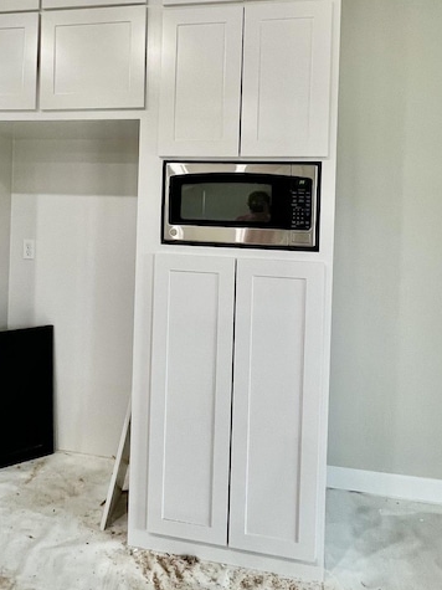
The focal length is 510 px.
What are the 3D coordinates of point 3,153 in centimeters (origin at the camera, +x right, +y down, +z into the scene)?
(-119, -77, 262)

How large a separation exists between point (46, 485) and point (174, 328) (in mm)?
1212

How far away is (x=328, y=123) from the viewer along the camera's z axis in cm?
189

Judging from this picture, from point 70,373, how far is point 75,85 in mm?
1632

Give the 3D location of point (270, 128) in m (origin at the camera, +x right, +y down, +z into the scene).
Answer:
(0.19, -0.64, 1.91)

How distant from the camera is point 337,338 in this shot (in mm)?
2754

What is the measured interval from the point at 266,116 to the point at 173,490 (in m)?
1.53

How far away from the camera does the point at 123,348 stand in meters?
2.87

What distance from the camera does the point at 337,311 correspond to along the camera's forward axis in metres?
2.73

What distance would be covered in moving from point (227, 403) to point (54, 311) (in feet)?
4.20

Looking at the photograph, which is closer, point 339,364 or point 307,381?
point 307,381

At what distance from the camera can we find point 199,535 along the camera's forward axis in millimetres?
2237

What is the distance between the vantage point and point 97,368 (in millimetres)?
2915

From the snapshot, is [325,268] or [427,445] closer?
[325,268]

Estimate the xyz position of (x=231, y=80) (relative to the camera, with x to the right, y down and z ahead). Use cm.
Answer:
(4, -83, 189)

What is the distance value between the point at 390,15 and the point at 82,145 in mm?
1703

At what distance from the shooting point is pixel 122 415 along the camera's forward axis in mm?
2946

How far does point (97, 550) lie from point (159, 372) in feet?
2.56

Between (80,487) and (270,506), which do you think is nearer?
(270,506)

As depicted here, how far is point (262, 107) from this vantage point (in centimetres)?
190

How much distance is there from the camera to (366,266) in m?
2.67
